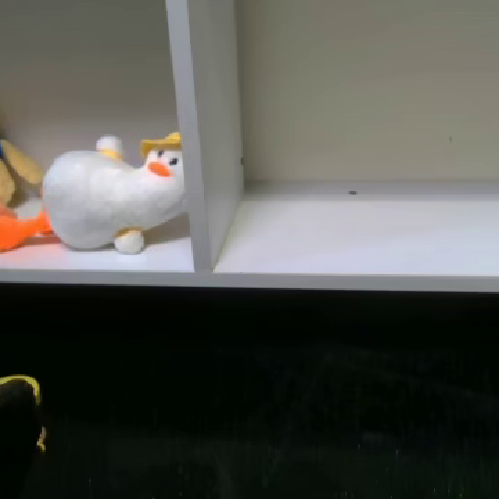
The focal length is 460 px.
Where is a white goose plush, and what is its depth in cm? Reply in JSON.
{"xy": [110, 200], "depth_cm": 33.1}
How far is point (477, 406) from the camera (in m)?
0.32
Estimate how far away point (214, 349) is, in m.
0.38
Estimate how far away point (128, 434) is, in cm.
31.0
